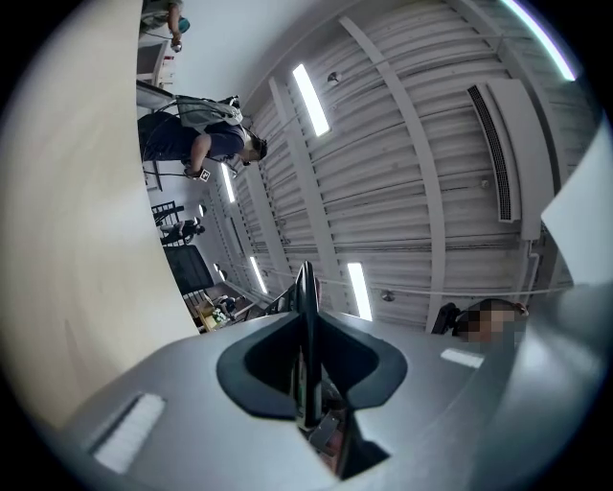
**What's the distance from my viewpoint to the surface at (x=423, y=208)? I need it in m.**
1.56

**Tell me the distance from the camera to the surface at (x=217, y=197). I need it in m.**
5.10

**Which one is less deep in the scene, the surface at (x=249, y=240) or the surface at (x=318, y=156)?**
surface at (x=318, y=156)

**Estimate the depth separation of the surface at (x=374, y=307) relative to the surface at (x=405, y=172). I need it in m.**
0.99

